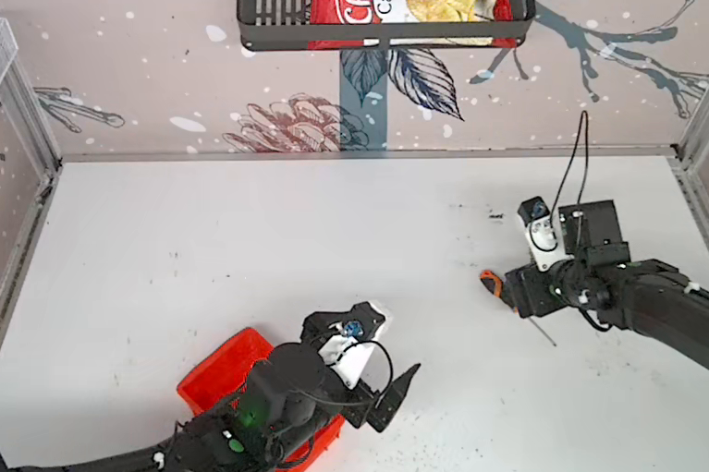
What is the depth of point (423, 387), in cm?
95.7
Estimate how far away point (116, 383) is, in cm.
95.2
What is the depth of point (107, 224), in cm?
114.3
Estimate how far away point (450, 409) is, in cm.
92.0
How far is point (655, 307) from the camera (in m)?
0.64
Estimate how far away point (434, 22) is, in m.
0.90
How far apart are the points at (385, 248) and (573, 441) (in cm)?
39.3
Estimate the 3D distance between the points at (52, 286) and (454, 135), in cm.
74.3
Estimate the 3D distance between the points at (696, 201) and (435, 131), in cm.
48.1
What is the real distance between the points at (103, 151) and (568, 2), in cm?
85.4
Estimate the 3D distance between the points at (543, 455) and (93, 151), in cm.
92.8
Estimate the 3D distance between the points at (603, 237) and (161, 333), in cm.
63.1
